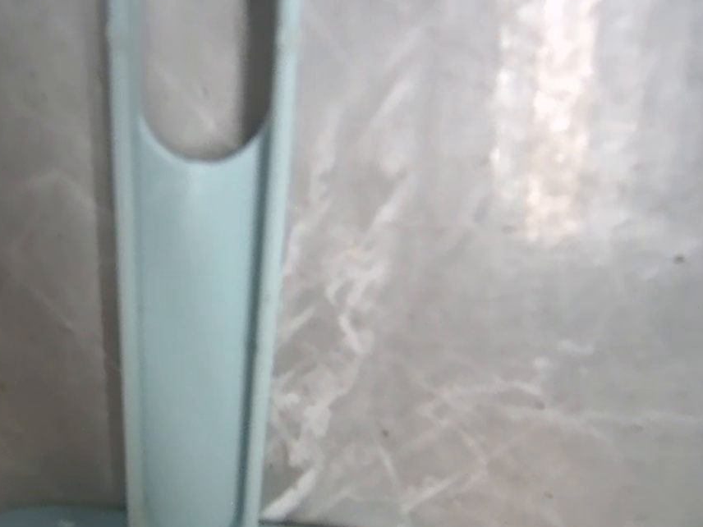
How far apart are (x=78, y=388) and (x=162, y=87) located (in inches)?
1.59

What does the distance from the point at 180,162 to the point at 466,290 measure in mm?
37

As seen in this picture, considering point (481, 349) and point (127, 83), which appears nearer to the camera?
point (127, 83)

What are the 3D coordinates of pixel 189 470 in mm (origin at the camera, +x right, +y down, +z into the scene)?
(-23, 27, 72)

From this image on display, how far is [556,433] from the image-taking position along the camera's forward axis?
84 mm

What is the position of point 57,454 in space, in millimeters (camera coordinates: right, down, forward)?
(-44, 27, 74)

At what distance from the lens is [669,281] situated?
3.04 inches

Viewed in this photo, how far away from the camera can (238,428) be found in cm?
7.2

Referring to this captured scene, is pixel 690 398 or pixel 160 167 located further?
pixel 690 398

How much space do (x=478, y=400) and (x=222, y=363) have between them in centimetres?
3.5

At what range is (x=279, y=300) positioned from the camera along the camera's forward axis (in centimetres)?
6.8

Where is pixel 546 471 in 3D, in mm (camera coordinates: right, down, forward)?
(25, 27, 86)

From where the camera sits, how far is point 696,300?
79 mm

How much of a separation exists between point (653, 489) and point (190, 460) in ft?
0.211

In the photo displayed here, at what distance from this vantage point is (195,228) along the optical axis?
0.063 metres

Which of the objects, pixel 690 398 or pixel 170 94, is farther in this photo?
pixel 690 398

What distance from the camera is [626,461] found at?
3.42 inches

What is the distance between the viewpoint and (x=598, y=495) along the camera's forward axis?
0.089 metres

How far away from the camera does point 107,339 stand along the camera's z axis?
0.068 metres

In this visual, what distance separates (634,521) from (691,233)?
1.61 inches

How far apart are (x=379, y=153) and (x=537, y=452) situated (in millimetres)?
46
